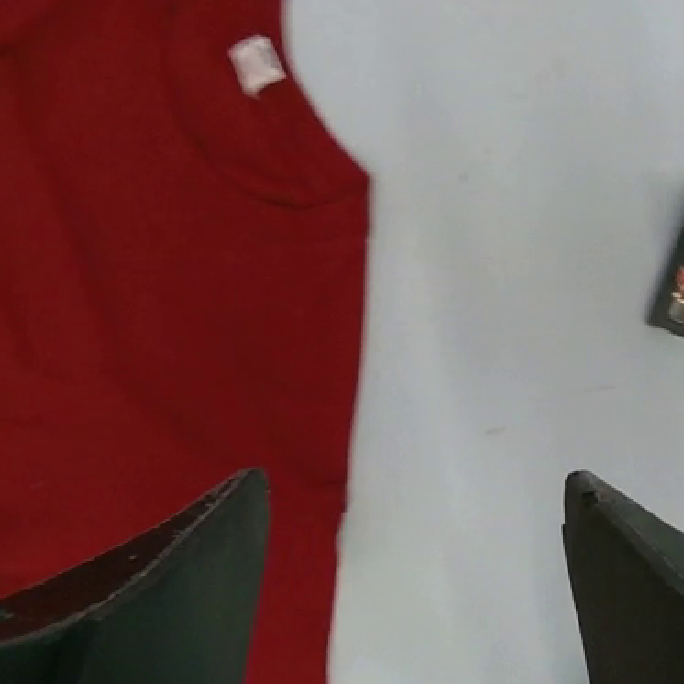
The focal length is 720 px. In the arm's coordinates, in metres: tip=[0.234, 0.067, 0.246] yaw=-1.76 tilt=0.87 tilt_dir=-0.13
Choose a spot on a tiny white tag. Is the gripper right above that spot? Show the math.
Tiny white tag: at (253, 55)
Where the gripper would land: (454, 424)
Error right in the picture ≈ -0.101 m
Error up in the picture ≈ 0.192 m
Picture right, in the arm's axes = (cos(yaw), sin(yaw)) = (cos(-1.76), sin(-1.76)) = (-0.188, -0.982)
Picture up, in the arm's axes = (-sin(yaw), cos(yaw)) = (0.982, -0.188)
Move = error right · picture right + error up · picture up = -0.101 · (-0.188, -0.982) + 0.192 · (0.982, -0.188) = (0.208, 0.063) m
Goal = tip + move = (0.234, 0.067) + (0.208, 0.063) = (0.442, 0.130) m
Distance to move = √(0.208² + 0.063²) = 0.217 m
Lined up (within 0.02 m)? 0.217 ≥ 0.02, so no
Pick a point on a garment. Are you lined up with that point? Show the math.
Garment: at (94, 250)
Where the gripper would land: (454, 424)
Error right in the picture ≈ -0.192 m
Error up in the picture ≈ 0.096 m
Picture right, in the arm's axes = (cos(yaw), sin(yaw)) = (cos(-1.76), sin(-1.76)) = (-0.188, -0.982)
Picture up, in the arm's axes = (-sin(yaw), cos(yaw)) = (0.982, -0.188)
Move = error right · picture right + error up · picture up = -0.192 · (-0.188, -0.982) + 0.096 · (0.982, -0.188) = (0.130, 0.170) m
Goal = tip + move = (0.234, 0.067) + (0.130, 0.170) = (0.364, 0.237) m
Distance to move = √(0.130² + 0.170²) = 0.214 m
Lined up (within 0.02 m)? 0.214 ≥ 0.02, so no
